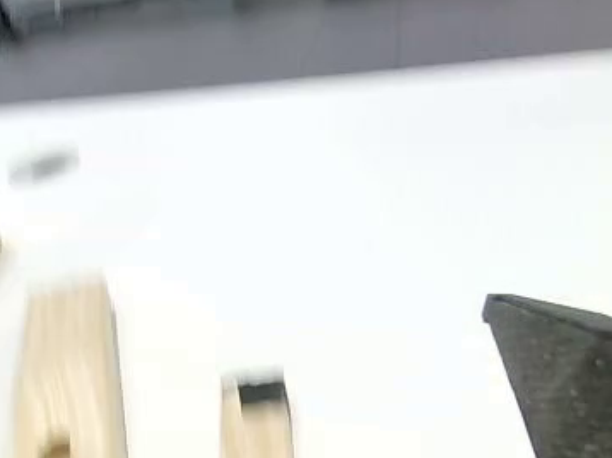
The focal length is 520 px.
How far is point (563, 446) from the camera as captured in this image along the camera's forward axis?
7.9 centimetres

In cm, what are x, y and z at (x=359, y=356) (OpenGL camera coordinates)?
(2.0, -4.9, -20.0)

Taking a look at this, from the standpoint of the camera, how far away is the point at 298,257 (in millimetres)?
257

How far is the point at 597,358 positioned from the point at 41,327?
7.82 inches

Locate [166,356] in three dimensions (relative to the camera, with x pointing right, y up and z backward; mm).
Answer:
(-58, -53, -208)

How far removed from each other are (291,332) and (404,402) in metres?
0.054

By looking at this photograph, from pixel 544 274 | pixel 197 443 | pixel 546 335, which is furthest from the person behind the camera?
pixel 544 274

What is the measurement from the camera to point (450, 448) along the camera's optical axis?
16.6cm

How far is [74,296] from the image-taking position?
219mm

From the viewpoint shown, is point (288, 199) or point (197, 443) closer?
point (197, 443)

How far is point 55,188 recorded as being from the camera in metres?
0.349

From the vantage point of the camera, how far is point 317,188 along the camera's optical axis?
0.312 m

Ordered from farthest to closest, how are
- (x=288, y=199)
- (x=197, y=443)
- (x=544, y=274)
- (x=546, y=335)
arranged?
(x=288, y=199), (x=544, y=274), (x=197, y=443), (x=546, y=335)

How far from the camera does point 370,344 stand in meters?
0.205

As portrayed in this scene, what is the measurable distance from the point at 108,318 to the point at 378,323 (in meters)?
0.114

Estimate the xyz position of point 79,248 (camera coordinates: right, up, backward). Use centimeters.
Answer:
(-13.0, -1.1, -28.4)

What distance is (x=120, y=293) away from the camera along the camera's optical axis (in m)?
0.246

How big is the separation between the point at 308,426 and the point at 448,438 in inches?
1.77

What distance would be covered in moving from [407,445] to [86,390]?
11.1cm

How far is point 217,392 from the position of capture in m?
0.191

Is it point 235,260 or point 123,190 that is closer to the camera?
point 235,260

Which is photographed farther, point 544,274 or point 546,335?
point 544,274

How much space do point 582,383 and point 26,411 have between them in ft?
0.558
